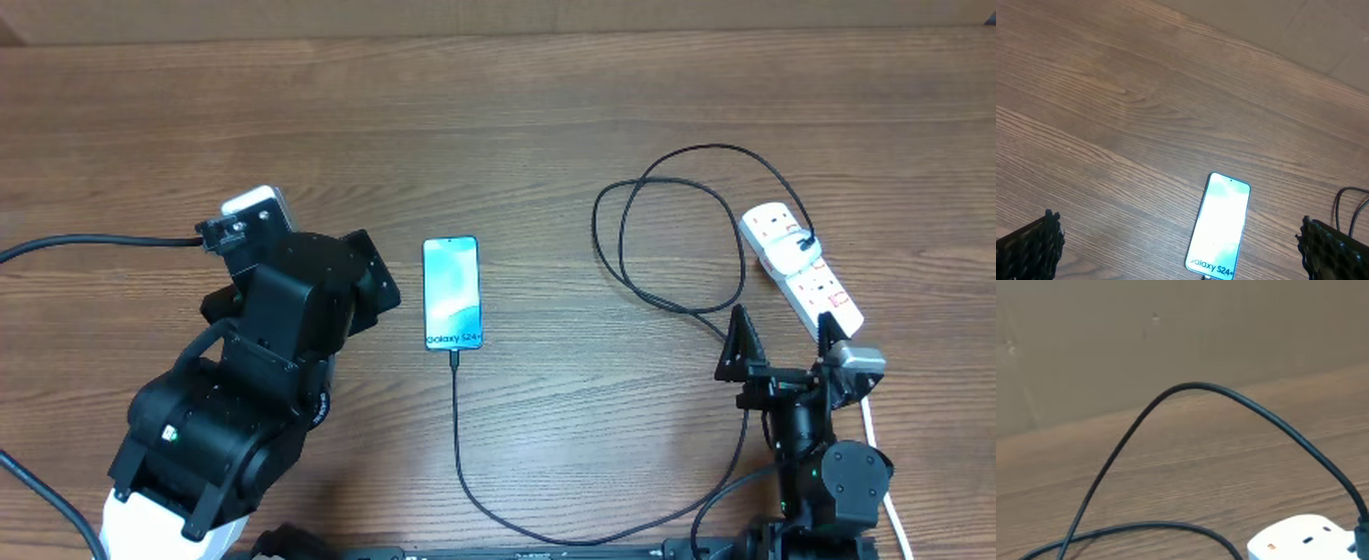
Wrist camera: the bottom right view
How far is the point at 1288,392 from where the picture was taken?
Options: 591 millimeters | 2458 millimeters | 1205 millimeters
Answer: 591 millimeters
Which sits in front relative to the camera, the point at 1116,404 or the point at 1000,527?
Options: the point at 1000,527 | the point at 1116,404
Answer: the point at 1000,527
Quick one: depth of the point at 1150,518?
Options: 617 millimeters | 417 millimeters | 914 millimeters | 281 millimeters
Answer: 417 millimeters
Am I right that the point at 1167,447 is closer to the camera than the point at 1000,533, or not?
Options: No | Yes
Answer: No
